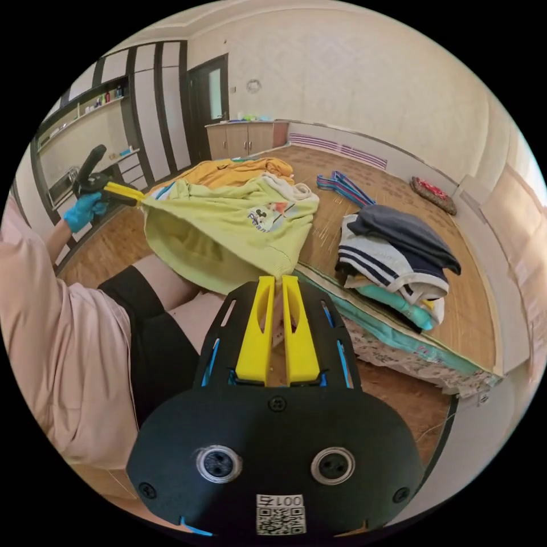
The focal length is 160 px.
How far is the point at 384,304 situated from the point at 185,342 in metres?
0.554

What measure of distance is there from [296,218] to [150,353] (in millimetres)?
603

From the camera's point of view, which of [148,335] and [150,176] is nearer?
[148,335]

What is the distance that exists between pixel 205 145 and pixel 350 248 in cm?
367.3

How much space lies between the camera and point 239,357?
0.064 metres

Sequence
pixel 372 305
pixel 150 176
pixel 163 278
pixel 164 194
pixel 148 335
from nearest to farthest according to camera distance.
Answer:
pixel 148 335 < pixel 163 278 < pixel 372 305 < pixel 164 194 < pixel 150 176

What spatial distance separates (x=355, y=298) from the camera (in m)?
0.454

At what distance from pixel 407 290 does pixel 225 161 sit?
134.1cm

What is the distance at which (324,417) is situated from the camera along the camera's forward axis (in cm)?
3.9

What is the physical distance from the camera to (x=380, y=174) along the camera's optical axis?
147.2 cm

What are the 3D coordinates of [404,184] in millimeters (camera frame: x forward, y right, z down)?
(1405, 1621, -1163)

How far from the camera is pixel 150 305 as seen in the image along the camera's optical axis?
1.050ft

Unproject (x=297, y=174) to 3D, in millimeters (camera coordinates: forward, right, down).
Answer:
(1050, 164, -772)

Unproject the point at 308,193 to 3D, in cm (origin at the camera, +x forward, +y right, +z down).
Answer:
(70.7, 15.9, -41.0)

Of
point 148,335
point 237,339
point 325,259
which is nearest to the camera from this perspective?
point 237,339

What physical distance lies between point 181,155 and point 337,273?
396.7cm

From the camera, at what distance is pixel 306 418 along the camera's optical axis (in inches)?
1.56

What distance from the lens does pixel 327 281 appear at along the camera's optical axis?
0.476 m

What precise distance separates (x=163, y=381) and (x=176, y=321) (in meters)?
0.123

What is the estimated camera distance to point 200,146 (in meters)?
2.442

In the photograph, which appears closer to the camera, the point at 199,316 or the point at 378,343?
the point at 199,316

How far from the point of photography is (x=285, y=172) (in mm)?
868

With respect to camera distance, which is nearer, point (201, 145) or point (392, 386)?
point (392, 386)
